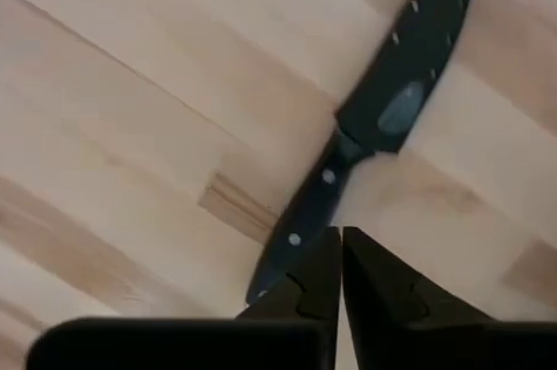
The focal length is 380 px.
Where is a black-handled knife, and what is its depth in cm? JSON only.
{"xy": [379, 111], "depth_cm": 17.5}
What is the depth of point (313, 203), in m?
0.19
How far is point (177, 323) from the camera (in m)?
0.04
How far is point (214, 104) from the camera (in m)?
0.20
